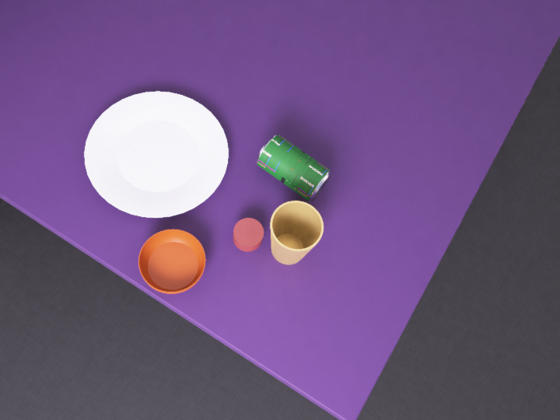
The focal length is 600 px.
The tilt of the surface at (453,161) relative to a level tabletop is 0°.
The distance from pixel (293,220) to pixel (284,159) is 0.11 metres.
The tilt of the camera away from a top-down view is 23°.
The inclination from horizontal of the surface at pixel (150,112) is 17°.
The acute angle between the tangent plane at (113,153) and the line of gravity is 74°.
